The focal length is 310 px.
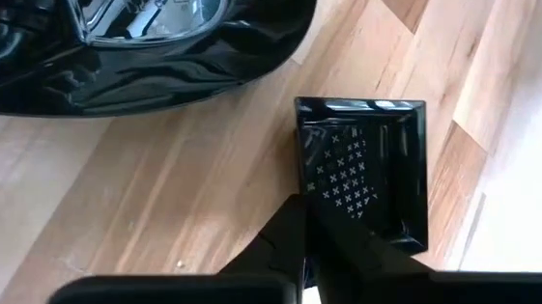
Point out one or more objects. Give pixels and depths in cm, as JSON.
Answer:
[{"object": "small square plate", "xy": [362, 167], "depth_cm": 12.4}, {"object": "bigger glossy plate", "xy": [129, 37], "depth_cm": 8.9}]

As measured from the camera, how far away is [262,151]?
11.1 centimetres

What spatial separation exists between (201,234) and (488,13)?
7.58 inches

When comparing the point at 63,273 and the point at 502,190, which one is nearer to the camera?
the point at 63,273

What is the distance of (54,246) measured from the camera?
3.33 inches

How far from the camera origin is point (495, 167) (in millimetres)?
176

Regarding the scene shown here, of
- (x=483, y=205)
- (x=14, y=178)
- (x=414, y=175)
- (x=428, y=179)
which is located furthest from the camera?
(x=483, y=205)

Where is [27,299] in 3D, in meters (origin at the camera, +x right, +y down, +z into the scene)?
(-0.063, 0.038, 0.082)

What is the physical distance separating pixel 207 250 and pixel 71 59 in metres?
0.067

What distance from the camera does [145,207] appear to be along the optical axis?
94 mm

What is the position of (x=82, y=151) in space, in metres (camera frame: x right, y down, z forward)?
(-0.052, 0.000, 0.087)

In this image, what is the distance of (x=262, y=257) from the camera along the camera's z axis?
63 mm

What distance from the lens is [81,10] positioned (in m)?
0.083

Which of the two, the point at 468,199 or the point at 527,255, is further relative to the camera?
the point at 527,255

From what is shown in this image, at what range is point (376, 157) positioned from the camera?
126mm

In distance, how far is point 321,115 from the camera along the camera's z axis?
11.6cm

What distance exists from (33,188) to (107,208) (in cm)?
1.8
